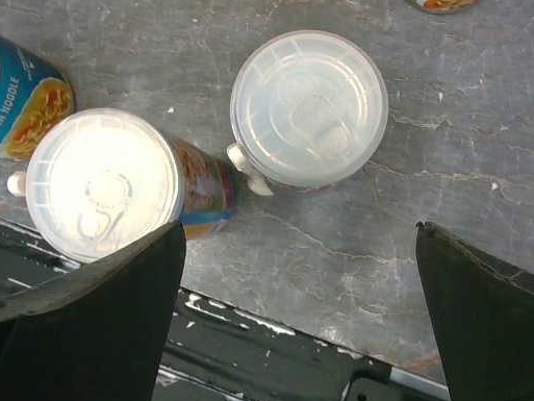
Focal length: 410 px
If a photographer sorted just the tall can at [20, 95] and the translucent-lidded can at [309, 93] into near and far layers, would the translucent-lidded can at [309, 93] go in the background or the foreground?
A. the foreground
B. the background
A
If someone looked at this image through the back of the sheet, on which side of the translucent-lidded can at [309, 93] would they see the tall can at [20, 95], left or right?
A. right
B. left
A
If someone named the wrong side of the translucent-lidded can at [309, 93] for the tall can at [20, 95] from the camera's view, which side would the error say: right or left?
A. right
B. left
A
If the tall can at [20, 95] were put where the translucent-lidded can at [309, 93] is and the translucent-lidded can at [309, 93] where the tall can at [20, 95] is, would the translucent-lidded can at [309, 93] be moving away from the camera?
A. yes
B. no
A
